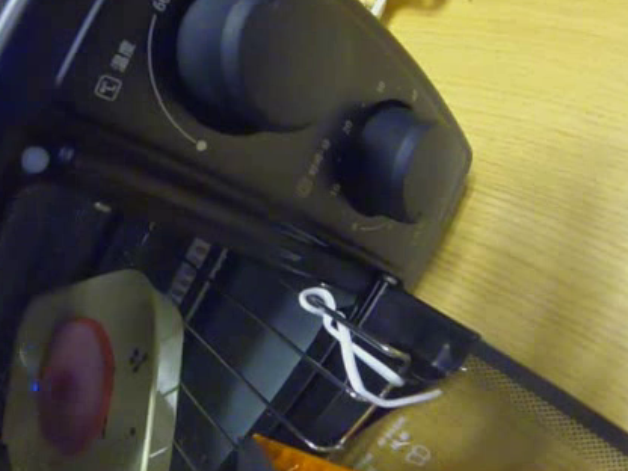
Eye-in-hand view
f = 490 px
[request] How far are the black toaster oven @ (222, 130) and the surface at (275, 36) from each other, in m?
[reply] 0.025m
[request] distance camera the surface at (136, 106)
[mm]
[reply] 84mm
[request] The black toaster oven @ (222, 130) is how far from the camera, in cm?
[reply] 10.0cm
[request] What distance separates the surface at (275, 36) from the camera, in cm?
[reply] 8.8cm
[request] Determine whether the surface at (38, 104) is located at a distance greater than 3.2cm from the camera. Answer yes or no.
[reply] Yes
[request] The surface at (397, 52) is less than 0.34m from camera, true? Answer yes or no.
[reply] Yes
